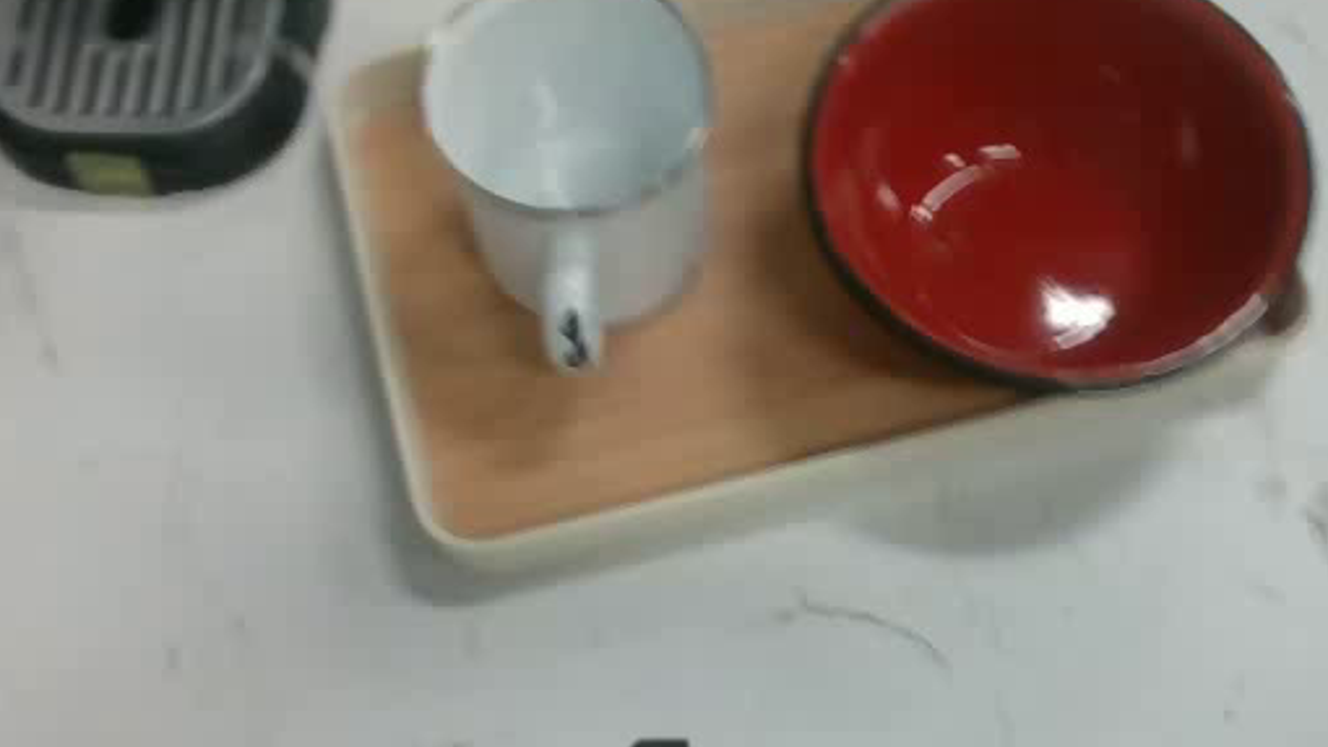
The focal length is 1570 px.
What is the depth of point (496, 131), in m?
0.472
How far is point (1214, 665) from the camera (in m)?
0.487
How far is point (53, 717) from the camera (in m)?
0.475
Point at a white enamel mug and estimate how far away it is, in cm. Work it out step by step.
Position in the image: (568, 136)
Opposite edges: (464, 208), (706, 104)
Span in the image = sqrt((706 - 464)^2 + (208 - 104)^2) = 263 px
True span ≈ 7.6 cm
Depth = focal length * true span / span in the image = 1570 * 7.6 / 263 = 45.4 cm
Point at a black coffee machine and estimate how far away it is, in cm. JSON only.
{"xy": [128, 9], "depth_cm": 53.8}
